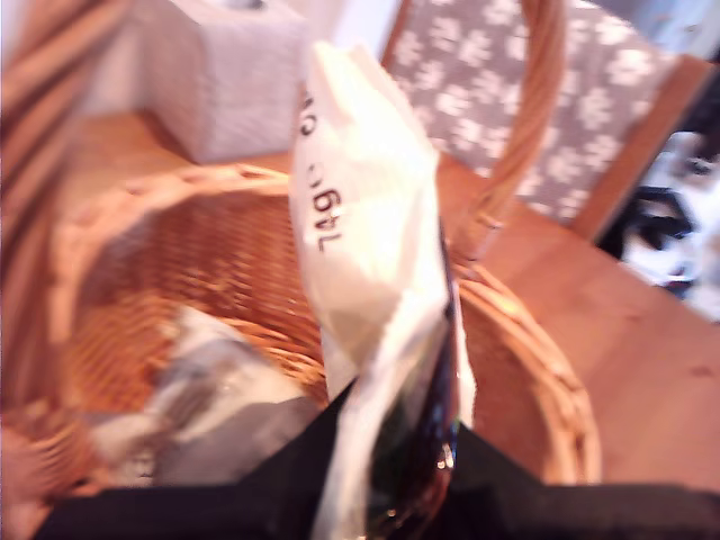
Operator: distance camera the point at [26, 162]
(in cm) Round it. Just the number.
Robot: 9
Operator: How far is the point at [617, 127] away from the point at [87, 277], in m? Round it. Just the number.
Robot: 0.44
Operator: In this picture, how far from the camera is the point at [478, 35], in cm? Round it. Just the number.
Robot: 52
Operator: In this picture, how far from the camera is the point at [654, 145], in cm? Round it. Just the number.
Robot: 44
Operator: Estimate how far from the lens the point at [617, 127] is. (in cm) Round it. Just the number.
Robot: 45
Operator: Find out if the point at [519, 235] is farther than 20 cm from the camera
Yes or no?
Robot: yes
